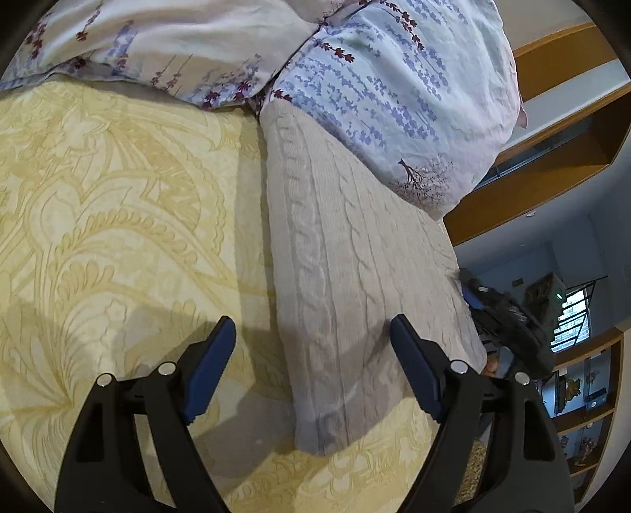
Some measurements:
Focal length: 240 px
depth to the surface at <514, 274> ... 117.3 in
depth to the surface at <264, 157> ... 7.5 in
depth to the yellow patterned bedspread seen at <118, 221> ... 3.8 in
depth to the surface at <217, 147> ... 6.2 in
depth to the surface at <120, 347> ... 3.1 in
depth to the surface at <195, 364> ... 3.0 in
